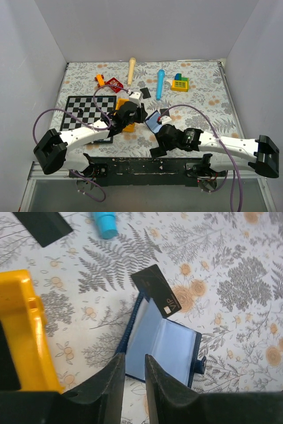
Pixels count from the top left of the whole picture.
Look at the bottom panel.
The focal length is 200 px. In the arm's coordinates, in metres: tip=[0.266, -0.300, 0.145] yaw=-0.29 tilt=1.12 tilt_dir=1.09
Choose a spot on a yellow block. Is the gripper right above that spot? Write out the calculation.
Yellow block: pixel (24, 328)
Where the gripper would land: (100, 366)
Error right in the picture: about -0.096 m
Error up in the picture: about 0.043 m
Picture right, in the arm's axes = (cos(yaw), sin(yaw)) = (cos(-0.29), sin(-0.29)) = (0.958, -0.286)
Picture up, in the arm's axes = (-sin(yaw), cos(yaw)) = (0.286, 0.958)
Move = error right * picture right + error up * picture up = -0.096 * (0.958, -0.286) + 0.043 * (0.286, 0.958) = (-0.080, 0.069) m
Target = tip + move = (0.266, -0.300) + (-0.080, 0.069) = (0.186, -0.231) m
Length of the move = sqrt((-0.080)^2 + 0.069^2) = 0.106 m
Lined up (within 0.02 m)? 0.106 >= 0.02, so no
